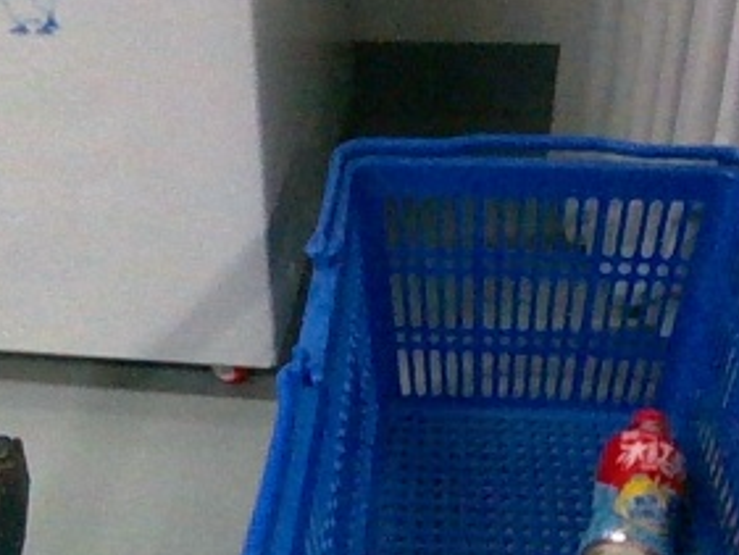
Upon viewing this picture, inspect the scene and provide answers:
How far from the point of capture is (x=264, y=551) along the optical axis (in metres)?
0.500

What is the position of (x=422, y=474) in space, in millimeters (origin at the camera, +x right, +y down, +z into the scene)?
(41, 154, 825)

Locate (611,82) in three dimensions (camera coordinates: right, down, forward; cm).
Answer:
(24.1, -19.4, 104.0)

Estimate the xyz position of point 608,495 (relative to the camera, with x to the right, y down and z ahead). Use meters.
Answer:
(0.168, 0.153, 0.743)

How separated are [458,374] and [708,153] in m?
0.270

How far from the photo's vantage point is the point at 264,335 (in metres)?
0.881

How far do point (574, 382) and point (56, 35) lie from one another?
488 mm

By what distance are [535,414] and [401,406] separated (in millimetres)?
111

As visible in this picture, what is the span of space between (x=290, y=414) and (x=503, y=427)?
32.8 cm

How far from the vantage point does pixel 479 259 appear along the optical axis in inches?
32.20

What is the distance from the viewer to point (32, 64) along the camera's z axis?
0.755 meters

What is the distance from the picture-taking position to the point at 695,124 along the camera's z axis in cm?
86.9

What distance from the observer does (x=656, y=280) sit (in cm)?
81.4

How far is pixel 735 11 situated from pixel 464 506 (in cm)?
42.2

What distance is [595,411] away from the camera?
0.871 meters

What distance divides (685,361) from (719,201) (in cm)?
14.4

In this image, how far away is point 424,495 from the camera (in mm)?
811

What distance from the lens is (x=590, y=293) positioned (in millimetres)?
828
